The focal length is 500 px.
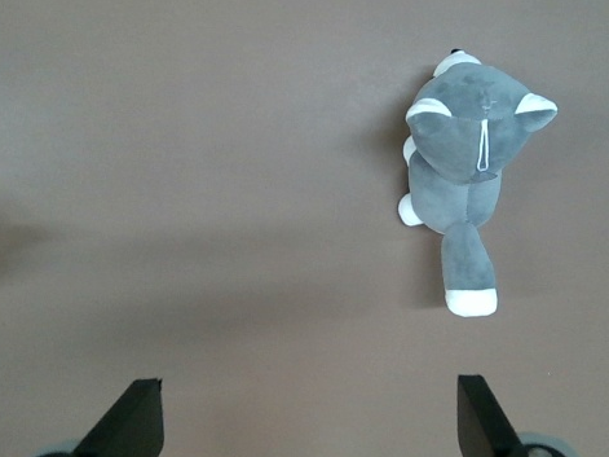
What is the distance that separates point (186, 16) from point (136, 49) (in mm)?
70

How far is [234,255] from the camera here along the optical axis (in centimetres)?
61.7

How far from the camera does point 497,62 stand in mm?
570

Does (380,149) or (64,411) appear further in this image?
(64,411)

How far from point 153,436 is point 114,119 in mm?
512

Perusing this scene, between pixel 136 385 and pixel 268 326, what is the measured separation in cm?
46.7

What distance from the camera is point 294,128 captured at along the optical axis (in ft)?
1.94

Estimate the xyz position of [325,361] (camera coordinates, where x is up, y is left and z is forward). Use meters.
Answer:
(-0.166, -0.027, 0.634)

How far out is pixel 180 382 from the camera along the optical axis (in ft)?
2.11

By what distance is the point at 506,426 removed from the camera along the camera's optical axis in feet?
0.38

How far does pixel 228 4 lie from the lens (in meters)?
0.57

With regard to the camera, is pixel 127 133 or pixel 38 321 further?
pixel 38 321

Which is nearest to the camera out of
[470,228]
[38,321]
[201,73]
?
[470,228]

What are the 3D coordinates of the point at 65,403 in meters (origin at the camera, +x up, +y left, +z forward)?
(-0.215, 0.294, 0.651)

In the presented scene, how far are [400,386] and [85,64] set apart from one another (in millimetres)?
542

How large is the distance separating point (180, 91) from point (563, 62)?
1.498 feet

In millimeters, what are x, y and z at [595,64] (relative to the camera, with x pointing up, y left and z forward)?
(198, -351, 565)

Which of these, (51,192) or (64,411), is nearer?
(51,192)

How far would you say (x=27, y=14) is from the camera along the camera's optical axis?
0.58 m

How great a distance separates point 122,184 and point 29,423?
1.059 feet

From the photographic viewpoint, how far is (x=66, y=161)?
23.81 inches

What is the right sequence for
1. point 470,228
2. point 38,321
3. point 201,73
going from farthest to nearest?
point 38,321, point 201,73, point 470,228

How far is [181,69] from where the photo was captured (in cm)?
58.4
